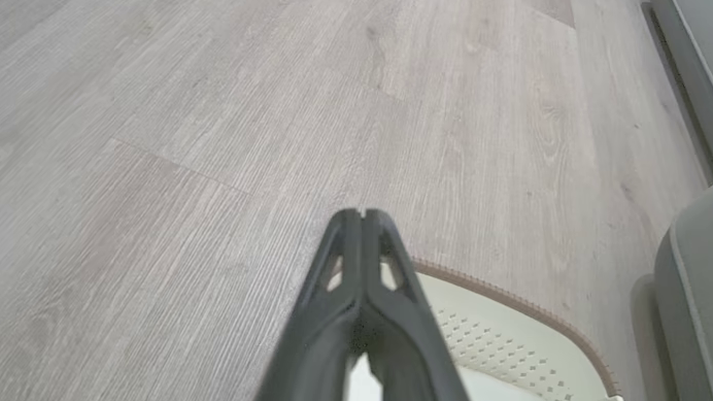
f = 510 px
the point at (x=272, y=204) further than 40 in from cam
no

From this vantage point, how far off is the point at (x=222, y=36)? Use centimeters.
80.7 cm

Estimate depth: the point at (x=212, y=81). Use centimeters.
73.7 cm

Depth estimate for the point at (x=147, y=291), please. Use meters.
0.535 m

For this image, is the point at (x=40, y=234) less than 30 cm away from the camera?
no

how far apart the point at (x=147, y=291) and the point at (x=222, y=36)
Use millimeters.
451 mm

